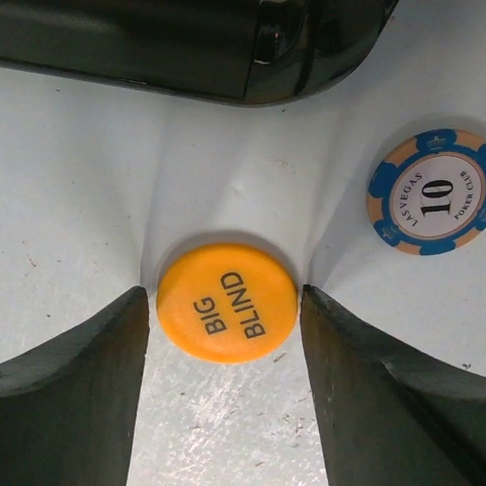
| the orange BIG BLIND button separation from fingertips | 0.4 centimetres. |
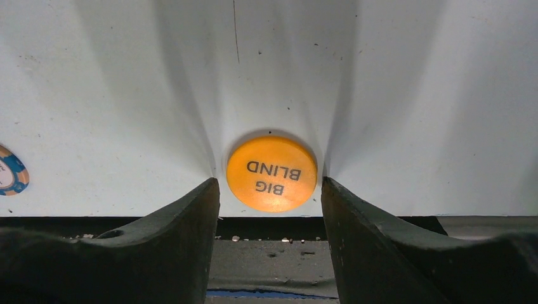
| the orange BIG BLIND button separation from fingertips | 1.3 centimetres. |
